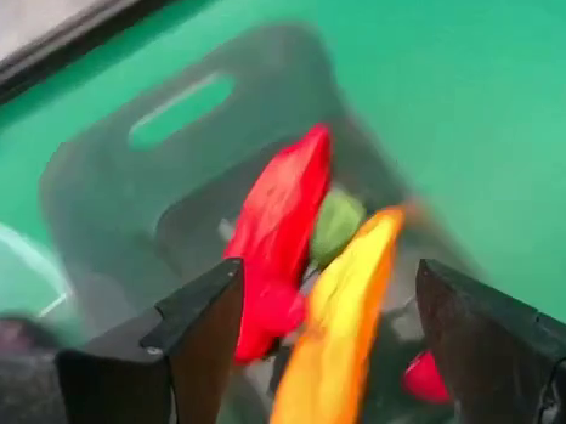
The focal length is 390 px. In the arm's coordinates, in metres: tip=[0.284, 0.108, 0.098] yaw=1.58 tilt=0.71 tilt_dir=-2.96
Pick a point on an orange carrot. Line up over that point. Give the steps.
Orange carrot: pixel (339, 315)
Where the gripper would land: (326, 299)
Error right in the image ≈ 0.005 m
Error up in the image ≈ -0.007 m
Image right, in the arm's axes = (cos(yaw), sin(yaw)) = (cos(1.58), sin(1.58)) = (-0.009, 1.000)
Image up, in the arm's axes = (-sin(yaw), cos(yaw)) = (-1.000, -0.009)
Move = error right × image right + error up × image up = 0.005 × (-0.009, 1.000) + (-0.007) × (-1.000, -0.009) = (0.007, 0.005) m
New position = tip + move = (0.284, 0.108) + (0.007, 0.005) = (0.291, 0.113) m
Distance to move = √(0.007² + 0.005²) = 0.009 m
Lined up before the move (within 0.02 m)? 0.009 < 0.02, so yes
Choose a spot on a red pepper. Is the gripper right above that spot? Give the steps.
Red pepper: pixel (279, 230)
Where the gripper would land: (326, 299)
Error right in the image ≈ -0.021 m
Error up in the image ≈ 0.033 m
Image right, in the arm's axes = (cos(yaw), sin(yaw)) = (cos(1.58), sin(1.58)) = (-0.009, 1.000)
Image up, in the arm's axes = (-sin(yaw), cos(yaw)) = (-1.000, -0.009)
Move = error right × image right + error up × image up = -0.021 × (-0.009, 1.000) + 0.033 × (-1.000, -0.009) = (-0.033, -0.021) m
New position = tip + move = (0.284, 0.108) + (-0.033, -0.021) = (0.251, 0.087) m
Distance to move = √((-0.033)² + (-0.021)²) = 0.039 m
Lined up (within 0.02 m)? 0.039 ≥ 0.02, so no
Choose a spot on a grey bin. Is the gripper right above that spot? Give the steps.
Grey bin: pixel (109, 169)
Where the gripper would land: (326, 299)
Error right in the image ≈ -0.140 m
Error up in the image ≈ 0.094 m
Image right, in the arm's axes = (cos(yaw), sin(yaw)) = (cos(1.58), sin(1.58)) = (-0.009, 1.000)
Image up, in the arm's axes = (-sin(yaw), cos(yaw)) = (-1.000, -0.009)
Move = error right × image right + error up × image up = -0.140 × (-0.009, 1.000) + 0.094 × (-1.000, -0.009) = (-0.093, -0.141) m
New position = tip + move = (0.284, 0.108) + (-0.093, -0.141) = (0.191, -0.033) m
Distance to move = √((-0.093)² + (-0.141)²) = 0.169 m
Lined up (within 0.02 m)? 0.169 ≥ 0.02, so no
